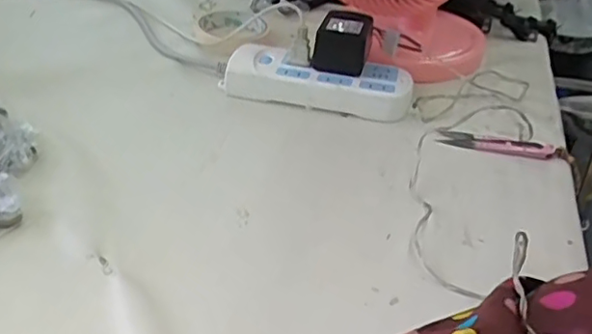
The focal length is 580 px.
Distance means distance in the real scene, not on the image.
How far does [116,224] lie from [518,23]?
59.2 centimetres

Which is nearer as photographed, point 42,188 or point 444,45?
point 42,188

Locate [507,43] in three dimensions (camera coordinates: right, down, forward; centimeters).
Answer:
(26.6, -15.4, 72.8)

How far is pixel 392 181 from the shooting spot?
0.482 meters

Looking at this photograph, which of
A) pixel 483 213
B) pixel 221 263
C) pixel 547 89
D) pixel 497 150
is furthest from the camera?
pixel 547 89

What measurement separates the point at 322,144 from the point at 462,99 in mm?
171

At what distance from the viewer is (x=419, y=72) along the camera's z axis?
2.024 ft

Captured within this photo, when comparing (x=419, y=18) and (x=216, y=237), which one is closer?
(x=216, y=237)

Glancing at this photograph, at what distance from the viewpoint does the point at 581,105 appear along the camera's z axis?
1.356m

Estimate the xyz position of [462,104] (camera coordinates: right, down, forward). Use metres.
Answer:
(0.170, -0.064, 0.593)

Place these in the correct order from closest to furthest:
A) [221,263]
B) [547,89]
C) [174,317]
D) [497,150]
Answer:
[174,317] < [221,263] < [497,150] < [547,89]

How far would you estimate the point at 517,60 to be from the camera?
0.682m

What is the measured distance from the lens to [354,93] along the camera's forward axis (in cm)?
55.7

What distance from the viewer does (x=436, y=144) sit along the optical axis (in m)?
0.535

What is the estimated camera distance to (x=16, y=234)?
0.401 m

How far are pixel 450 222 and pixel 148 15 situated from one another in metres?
0.471

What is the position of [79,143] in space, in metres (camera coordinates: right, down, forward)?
(-0.183, -0.020, 0.489)

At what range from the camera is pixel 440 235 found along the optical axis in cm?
42.9

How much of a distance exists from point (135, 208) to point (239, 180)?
87 millimetres

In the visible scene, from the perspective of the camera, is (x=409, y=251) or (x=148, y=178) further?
(x=148, y=178)

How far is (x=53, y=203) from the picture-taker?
42.7cm

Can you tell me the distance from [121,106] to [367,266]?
0.290m

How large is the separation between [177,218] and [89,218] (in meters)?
0.063
